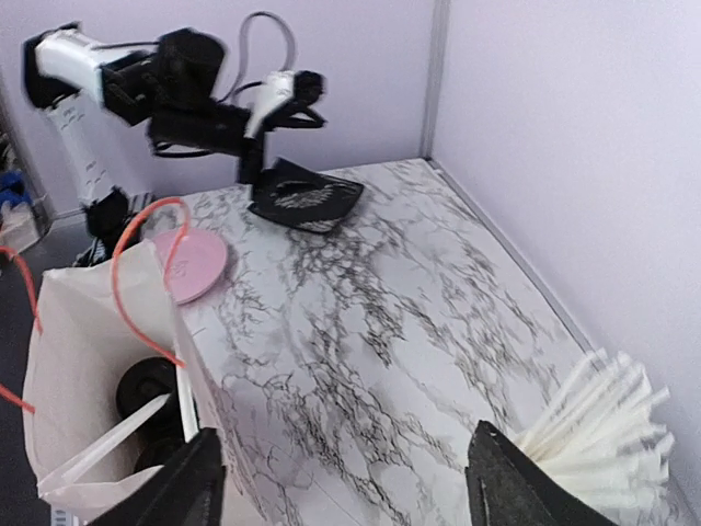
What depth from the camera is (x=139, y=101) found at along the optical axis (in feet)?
1.115

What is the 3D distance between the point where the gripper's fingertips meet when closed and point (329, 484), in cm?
36.8

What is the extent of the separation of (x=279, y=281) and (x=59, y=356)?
0.413 m

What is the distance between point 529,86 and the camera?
579 mm

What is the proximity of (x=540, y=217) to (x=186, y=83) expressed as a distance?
0.615 m

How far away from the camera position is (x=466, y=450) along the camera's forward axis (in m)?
0.420

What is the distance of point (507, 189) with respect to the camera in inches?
28.17

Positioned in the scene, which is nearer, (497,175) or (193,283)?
(193,283)

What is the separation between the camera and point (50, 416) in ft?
0.688

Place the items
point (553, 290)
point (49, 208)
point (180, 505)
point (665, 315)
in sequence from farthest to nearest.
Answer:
point (49, 208) > point (553, 290) > point (665, 315) > point (180, 505)

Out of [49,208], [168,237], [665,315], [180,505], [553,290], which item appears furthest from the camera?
[49,208]

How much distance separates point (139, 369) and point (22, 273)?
58.7 centimetres

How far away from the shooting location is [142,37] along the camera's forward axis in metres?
0.612

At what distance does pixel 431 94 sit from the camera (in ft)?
2.901

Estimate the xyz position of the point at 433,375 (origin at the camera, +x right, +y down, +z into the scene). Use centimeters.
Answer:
(12.9, 16.1, 50.4)

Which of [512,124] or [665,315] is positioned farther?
[512,124]

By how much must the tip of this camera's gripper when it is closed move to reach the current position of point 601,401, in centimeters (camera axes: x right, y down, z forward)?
(22.2, 6.9, 16.1)

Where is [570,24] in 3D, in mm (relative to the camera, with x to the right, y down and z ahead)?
(363, -374, 442)

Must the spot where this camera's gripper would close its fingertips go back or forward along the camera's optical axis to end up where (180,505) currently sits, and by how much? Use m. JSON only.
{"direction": "back", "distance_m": 0.028}

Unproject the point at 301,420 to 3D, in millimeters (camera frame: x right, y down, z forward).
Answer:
(-51, 206, 457)

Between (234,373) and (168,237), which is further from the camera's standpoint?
(168,237)

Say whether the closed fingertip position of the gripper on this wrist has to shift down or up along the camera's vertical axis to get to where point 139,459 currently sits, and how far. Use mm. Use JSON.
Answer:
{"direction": "down", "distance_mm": 156}

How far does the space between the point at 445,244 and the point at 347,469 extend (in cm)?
45.4

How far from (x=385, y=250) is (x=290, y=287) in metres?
0.191

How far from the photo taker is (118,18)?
1.851 ft

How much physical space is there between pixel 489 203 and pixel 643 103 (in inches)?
17.18

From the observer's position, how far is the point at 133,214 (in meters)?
0.740
